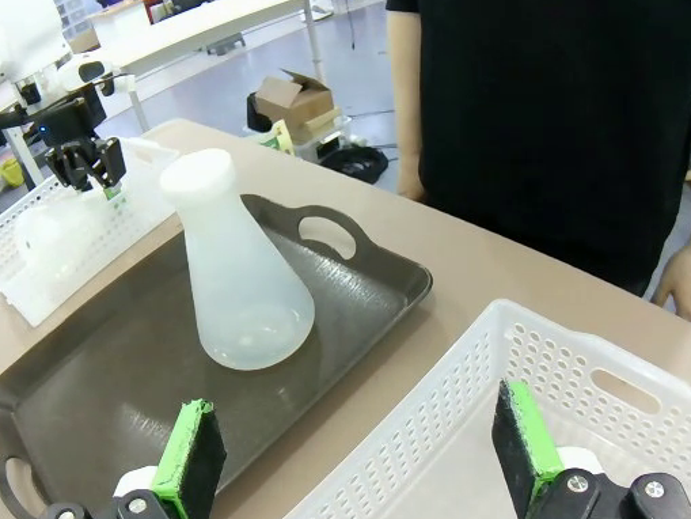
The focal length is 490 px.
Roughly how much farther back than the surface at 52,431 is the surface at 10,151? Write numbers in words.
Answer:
Three hundred eight centimetres
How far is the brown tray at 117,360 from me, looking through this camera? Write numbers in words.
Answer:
Forty-four centimetres
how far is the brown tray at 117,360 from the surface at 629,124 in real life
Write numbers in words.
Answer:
Fifty-four centimetres
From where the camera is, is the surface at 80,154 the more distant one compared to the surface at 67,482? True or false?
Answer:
True
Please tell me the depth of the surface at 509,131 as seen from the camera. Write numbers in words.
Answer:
Forty-eight centimetres
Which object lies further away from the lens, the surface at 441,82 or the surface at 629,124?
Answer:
The surface at 441,82
